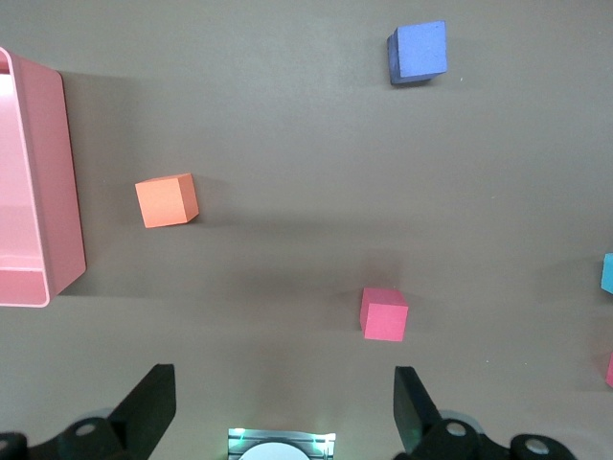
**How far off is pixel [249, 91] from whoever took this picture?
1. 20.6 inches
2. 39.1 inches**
1

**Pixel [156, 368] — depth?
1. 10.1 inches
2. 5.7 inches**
2

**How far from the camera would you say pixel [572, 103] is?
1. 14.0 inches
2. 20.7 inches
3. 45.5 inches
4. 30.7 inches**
2

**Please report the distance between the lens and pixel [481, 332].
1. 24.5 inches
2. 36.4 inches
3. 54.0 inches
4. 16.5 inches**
1

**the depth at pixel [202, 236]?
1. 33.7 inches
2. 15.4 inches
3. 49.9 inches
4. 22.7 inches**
4

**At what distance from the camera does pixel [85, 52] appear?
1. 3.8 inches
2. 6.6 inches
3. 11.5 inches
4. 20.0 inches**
4

